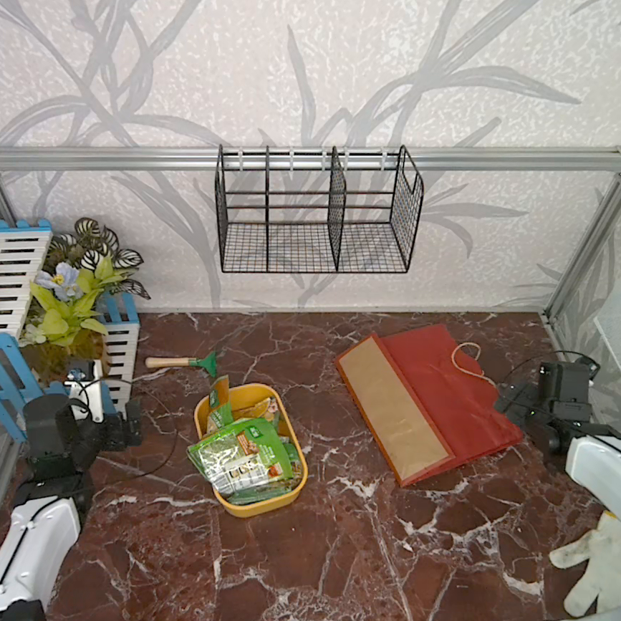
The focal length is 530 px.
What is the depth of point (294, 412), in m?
1.061
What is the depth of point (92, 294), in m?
0.921
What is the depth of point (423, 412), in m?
0.994
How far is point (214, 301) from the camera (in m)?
1.264
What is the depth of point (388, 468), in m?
0.978
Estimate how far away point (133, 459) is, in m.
0.991
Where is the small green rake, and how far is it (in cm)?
(210, 364), 116.1 cm
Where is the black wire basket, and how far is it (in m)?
(276, 210), 1.078 m
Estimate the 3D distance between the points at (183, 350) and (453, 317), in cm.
62.6
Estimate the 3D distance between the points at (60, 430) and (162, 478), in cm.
33.6
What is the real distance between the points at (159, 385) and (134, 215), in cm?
35.4
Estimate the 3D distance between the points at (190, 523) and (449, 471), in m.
0.478
